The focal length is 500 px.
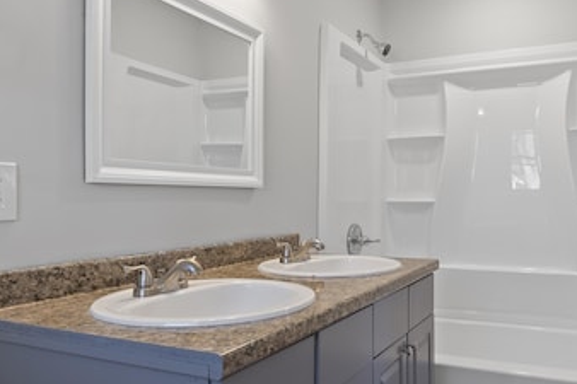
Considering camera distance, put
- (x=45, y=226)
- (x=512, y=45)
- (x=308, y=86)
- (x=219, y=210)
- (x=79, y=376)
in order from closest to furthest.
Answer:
(x=79, y=376), (x=45, y=226), (x=219, y=210), (x=308, y=86), (x=512, y=45)

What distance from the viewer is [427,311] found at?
1877 mm

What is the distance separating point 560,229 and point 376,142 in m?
1.20

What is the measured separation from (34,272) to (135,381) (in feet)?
1.52

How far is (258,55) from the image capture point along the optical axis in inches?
77.5

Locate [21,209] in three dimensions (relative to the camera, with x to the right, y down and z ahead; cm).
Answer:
(-58, 4, 122)

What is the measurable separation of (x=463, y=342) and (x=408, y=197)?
0.95 m

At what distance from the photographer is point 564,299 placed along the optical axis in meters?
2.59

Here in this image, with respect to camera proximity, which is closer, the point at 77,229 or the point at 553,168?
the point at 77,229

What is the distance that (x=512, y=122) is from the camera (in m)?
2.81

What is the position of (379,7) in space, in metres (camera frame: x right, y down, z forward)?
(0.59, -1.17, 3.14)

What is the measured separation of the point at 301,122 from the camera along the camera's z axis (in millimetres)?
2265

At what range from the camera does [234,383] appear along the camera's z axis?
85cm

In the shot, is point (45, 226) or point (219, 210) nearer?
point (45, 226)

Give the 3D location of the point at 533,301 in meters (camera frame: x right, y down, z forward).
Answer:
(1.41, 0.63, 2.68)

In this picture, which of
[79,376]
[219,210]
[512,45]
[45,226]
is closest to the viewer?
[79,376]

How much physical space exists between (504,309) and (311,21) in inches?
75.5

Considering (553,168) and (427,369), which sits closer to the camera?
(427,369)

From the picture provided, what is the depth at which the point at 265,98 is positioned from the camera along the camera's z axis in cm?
206

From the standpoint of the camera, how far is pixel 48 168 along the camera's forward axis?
128 centimetres

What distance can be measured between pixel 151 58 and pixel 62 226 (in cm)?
55

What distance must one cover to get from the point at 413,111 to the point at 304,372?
2407 mm

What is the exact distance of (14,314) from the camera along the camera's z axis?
43.6 inches
